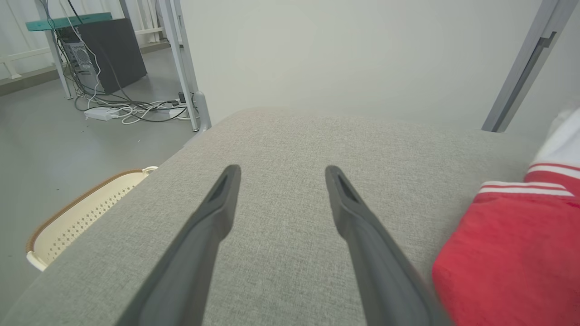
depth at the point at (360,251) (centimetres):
7
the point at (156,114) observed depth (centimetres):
123
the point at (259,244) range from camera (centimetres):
19
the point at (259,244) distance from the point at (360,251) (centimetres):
14
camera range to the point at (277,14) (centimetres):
62
